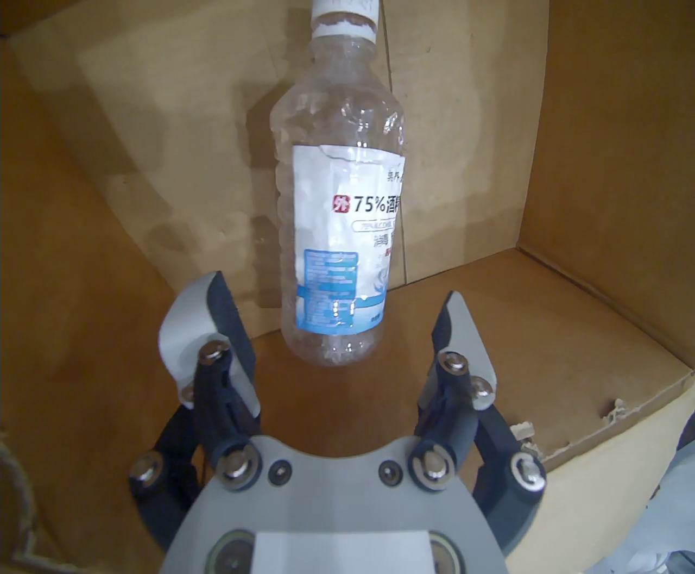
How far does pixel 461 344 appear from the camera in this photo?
95mm

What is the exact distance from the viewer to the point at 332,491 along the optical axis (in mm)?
54

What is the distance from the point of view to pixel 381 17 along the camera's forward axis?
129 millimetres

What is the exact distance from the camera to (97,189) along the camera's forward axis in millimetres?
138

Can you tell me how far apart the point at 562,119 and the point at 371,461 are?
0.250 m

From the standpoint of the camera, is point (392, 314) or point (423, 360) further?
point (392, 314)

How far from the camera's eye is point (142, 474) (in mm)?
66

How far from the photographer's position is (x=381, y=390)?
0.160 metres

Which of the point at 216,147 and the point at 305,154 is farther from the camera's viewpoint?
the point at 216,147

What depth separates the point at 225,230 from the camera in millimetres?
169

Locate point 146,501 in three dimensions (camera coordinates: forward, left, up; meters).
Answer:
(0.061, 0.049, -0.054)

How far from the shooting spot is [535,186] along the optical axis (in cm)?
21.0

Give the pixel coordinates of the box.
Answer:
(597, 136)

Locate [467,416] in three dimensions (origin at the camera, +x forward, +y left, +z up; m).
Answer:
(0.072, -0.037, -0.036)

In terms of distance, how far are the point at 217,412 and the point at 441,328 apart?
8.9 centimetres

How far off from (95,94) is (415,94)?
0.174 m

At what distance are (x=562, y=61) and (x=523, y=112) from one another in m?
0.038

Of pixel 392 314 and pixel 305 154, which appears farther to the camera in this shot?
pixel 392 314
